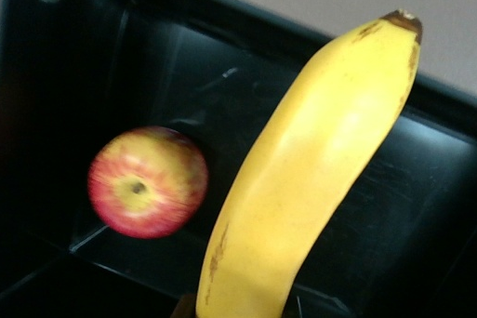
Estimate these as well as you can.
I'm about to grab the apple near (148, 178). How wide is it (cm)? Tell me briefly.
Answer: Edge to edge, the apple near (148, 178) spans 7.7 centimeters.
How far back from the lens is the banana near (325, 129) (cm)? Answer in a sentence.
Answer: Measured from the camera, the banana near (325, 129) is 10.9 centimeters away.
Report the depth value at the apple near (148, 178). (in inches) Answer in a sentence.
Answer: Seen from the camera, the apple near (148, 178) lies at a depth of 8.5 inches.
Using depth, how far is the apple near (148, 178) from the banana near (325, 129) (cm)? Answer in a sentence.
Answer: The vector from the apple near (148, 178) to the banana near (325, 129) has a length of 13.9 centimeters.
